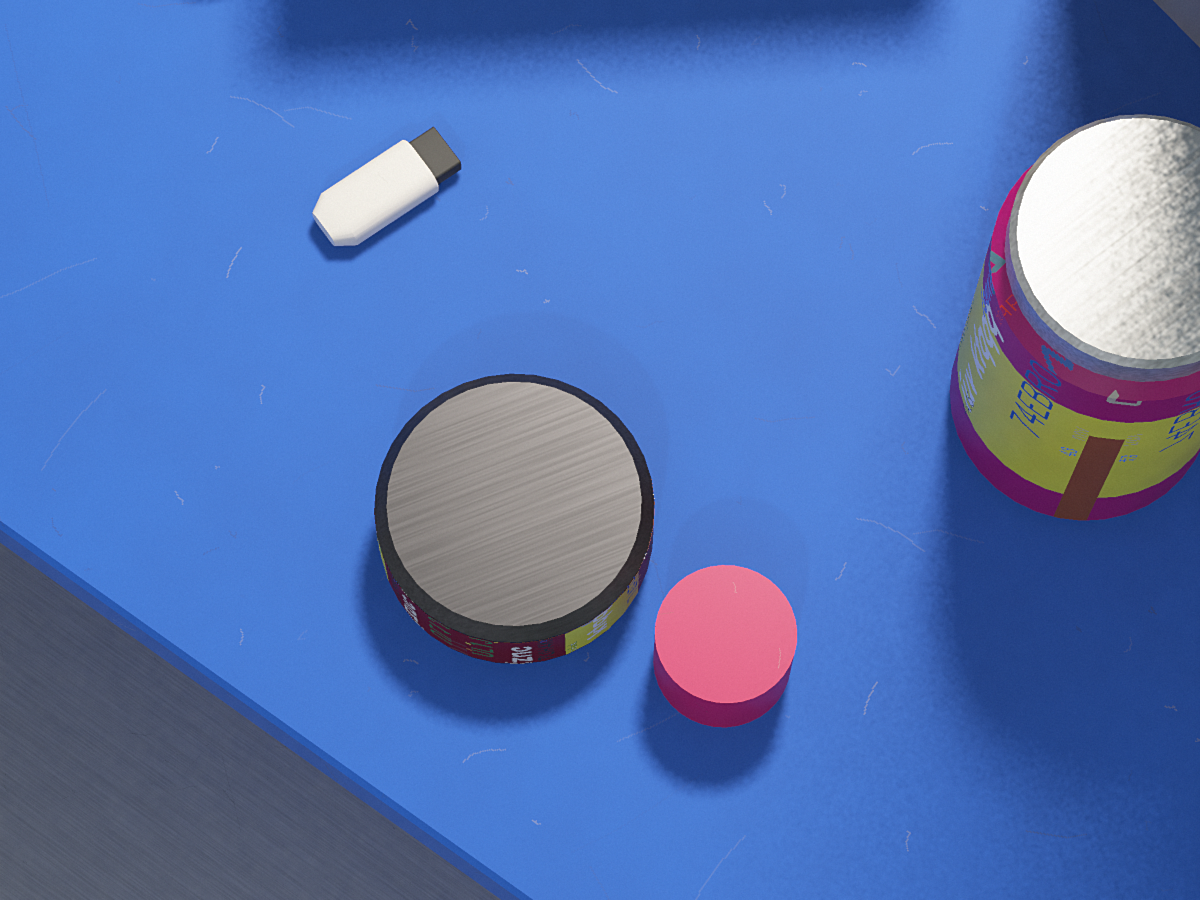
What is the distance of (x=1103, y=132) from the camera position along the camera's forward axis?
96.2cm

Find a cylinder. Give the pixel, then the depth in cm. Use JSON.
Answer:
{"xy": [724, 645], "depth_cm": 103.3}

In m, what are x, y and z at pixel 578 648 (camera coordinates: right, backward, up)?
(-0.007, -1.060, -0.061)

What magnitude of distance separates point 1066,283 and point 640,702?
202mm

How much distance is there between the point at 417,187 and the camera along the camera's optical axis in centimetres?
110.0

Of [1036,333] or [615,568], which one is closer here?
[1036,333]

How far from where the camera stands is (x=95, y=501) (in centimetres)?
108.0

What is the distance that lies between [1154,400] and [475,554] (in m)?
0.212

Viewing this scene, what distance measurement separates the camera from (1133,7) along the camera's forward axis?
3.710ft

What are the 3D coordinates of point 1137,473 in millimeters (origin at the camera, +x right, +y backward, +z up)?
(160, -1029, -7)

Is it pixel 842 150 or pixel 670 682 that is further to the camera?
pixel 842 150

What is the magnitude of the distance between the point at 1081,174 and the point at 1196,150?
0.108 feet

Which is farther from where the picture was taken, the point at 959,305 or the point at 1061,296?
the point at 959,305

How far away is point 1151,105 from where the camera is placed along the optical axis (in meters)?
1.120

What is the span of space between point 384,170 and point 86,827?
0.895 m

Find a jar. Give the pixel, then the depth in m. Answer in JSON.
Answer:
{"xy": [1089, 325], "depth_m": 0.945}

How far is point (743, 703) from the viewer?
1031mm

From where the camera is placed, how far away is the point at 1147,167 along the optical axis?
3.147 ft

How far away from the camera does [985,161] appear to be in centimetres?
111.5
